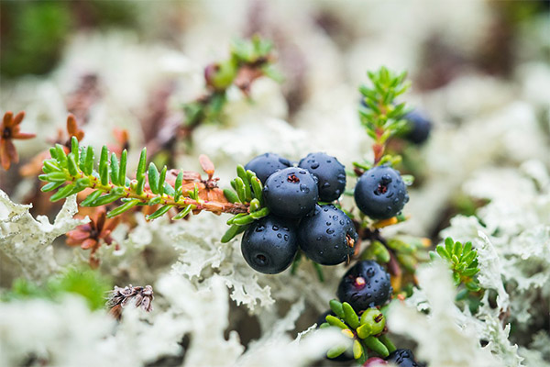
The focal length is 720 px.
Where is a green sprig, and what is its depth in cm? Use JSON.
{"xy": [123, 186], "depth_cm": 10.3}
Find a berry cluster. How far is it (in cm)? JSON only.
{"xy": [299, 214], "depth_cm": 10.3}
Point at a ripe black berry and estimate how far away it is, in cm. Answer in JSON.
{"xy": [327, 236], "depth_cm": 10.3}
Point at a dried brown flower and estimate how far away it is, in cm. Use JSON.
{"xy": [93, 234], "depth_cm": 11.8}
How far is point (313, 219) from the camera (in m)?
0.105
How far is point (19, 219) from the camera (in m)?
0.112
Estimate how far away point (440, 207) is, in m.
0.154
